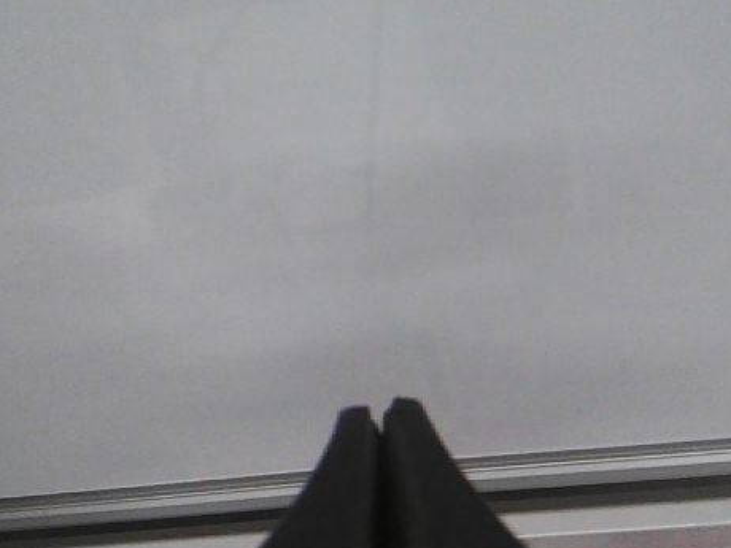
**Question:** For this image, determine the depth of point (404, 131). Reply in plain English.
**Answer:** Point (404, 131) sits about 22.5cm away.

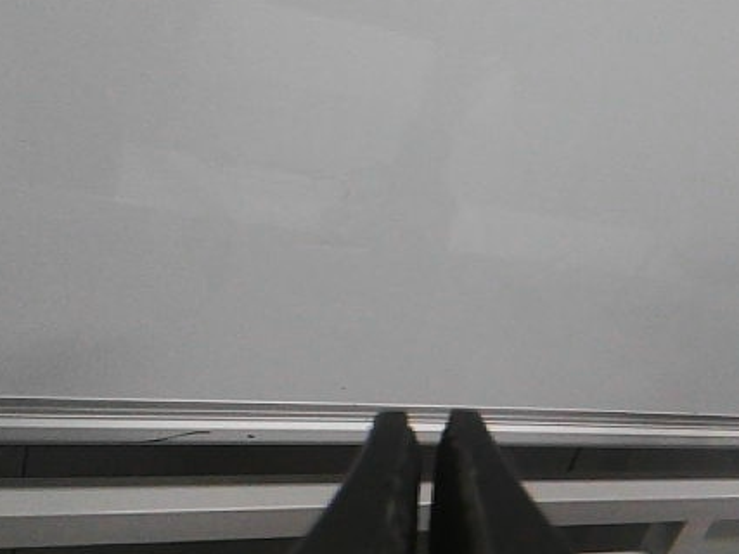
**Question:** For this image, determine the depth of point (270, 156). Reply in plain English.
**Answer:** Point (270, 156) sits about 29.4cm away.

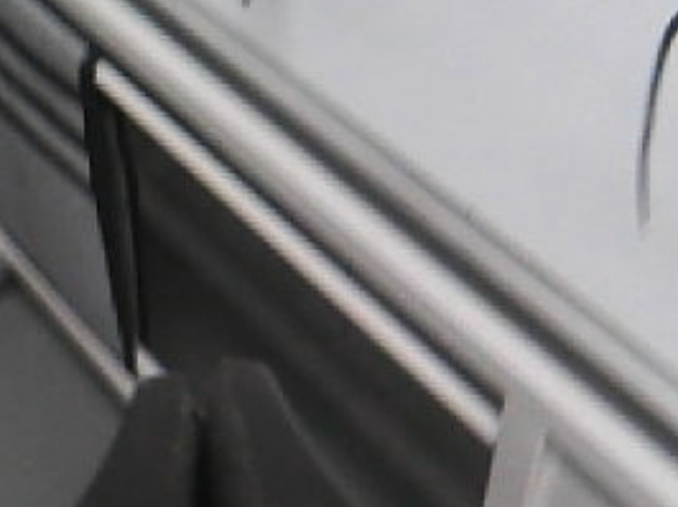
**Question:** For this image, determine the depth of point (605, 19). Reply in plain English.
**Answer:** Point (605, 19) sits about 34.8cm away.

